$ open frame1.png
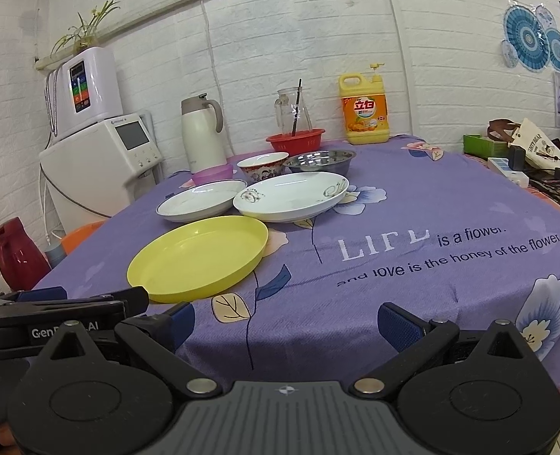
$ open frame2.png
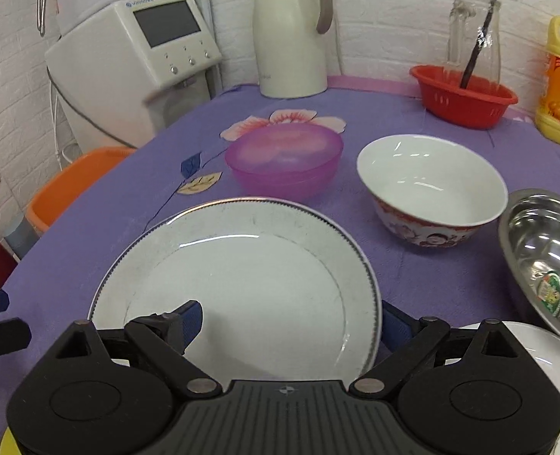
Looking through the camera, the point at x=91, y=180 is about 636 millimeters away.
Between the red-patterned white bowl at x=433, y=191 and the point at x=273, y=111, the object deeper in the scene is the point at x=273, y=111.
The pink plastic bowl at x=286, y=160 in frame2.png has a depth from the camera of 274 millimeters.
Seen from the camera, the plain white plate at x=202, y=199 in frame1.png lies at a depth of 556 millimeters.
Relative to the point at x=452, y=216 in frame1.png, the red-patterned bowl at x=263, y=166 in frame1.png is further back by 239 millimeters.
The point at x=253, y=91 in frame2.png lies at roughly 525 millimeters from the camera.
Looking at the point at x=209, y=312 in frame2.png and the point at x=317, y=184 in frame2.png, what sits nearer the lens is the point at x=209, y=312 in frame2.png.
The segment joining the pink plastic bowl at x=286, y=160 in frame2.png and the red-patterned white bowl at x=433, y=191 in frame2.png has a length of 141 millimeters.
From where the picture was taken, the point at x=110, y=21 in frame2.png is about 360 millimeters away.
